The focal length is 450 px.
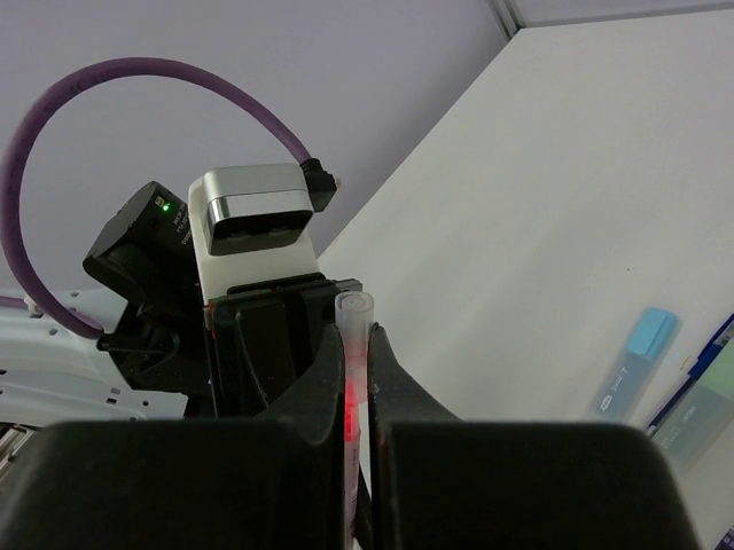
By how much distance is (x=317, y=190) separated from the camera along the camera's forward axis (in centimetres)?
19.4

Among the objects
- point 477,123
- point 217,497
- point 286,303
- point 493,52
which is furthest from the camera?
point 493,52

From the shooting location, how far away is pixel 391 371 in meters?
0.105

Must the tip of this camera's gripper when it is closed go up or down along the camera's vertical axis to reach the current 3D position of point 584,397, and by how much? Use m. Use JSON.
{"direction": "down", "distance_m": 0.080}

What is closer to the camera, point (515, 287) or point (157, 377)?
point (157, 377)

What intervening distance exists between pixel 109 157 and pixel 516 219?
545 millimetres

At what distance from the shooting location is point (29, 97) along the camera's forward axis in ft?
1.812

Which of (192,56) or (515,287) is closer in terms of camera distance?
(515,287)

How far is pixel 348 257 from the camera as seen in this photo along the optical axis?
0.701 metres

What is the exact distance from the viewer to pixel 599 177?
488 mm

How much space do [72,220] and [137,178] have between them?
0.343ft

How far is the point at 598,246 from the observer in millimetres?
441

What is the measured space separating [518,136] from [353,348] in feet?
1.849

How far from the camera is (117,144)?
61.0 cm

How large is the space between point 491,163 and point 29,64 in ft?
1.950

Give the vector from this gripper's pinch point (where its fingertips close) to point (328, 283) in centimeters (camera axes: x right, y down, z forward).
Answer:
(-1.6, -1.7, 7.1)

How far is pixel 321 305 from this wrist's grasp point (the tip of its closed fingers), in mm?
62

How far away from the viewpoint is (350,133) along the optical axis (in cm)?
75.7

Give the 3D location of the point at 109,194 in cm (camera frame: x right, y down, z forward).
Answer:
(-36.0, -11.6, 62.8)

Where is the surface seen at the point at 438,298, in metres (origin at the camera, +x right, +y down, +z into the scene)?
(0.088, 0.026, 0.534)

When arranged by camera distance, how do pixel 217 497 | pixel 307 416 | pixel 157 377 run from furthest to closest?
pixel 157 377, pixel 307 416, pixel 217 497

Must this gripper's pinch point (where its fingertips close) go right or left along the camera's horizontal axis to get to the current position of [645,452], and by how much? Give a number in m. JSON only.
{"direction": "right", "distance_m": 0.023}

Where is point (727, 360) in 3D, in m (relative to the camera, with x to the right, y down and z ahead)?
(0.258, 0.060, 0.316)

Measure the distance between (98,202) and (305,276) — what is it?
0.540 meters

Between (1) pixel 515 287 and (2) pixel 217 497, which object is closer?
(2) pixel 217 497

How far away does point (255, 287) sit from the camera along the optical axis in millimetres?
214

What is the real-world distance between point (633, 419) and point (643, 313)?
0.305 feet
